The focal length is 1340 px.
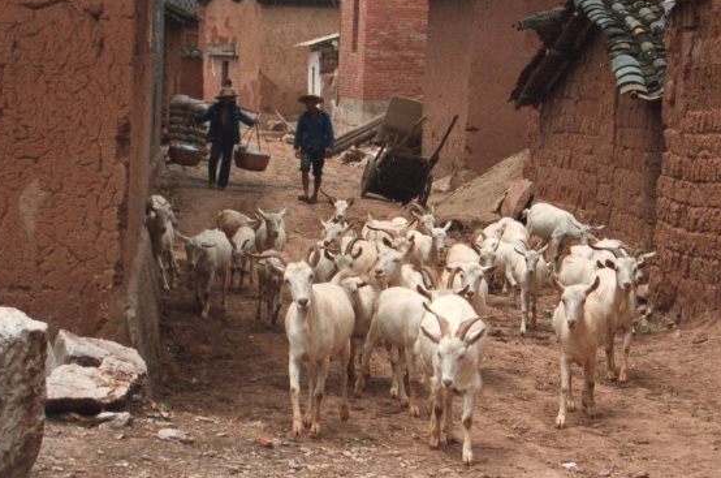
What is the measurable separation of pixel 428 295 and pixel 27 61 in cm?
317

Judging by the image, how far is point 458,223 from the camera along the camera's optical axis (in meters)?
19.4

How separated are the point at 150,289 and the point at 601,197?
6265 mm

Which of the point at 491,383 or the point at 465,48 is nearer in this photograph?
the point at 491,383

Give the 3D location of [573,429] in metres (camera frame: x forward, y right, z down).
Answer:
(9.13, 1.45, 1.30)

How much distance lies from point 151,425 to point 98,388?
386 mm

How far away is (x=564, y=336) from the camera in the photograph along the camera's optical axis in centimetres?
945

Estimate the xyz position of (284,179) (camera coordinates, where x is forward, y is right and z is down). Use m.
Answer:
(26.16, -1.48, -1.16)

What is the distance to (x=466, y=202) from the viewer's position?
70.4 feet

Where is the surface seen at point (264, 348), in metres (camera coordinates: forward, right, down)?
(11.89, -0.84, 0.97)

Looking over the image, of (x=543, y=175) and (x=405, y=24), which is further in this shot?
(x=405, y=24)

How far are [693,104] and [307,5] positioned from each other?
3231 cm

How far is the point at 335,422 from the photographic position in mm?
9215

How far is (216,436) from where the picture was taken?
26.6ft

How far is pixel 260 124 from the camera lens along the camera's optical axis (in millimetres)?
42013

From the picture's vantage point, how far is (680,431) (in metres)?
8.95

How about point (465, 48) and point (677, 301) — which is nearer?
point (677, 301)

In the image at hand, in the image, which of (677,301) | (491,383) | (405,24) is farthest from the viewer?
(405,24)

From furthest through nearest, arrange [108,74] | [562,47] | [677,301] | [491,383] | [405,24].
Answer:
1. [405,24]
2. [562,47]
3. [677,301]
4. [491,383]
5. [108,74]

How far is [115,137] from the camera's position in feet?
29.5

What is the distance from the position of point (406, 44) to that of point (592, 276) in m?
24.1

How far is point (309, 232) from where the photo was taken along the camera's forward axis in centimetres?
1921

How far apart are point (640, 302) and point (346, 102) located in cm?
2374
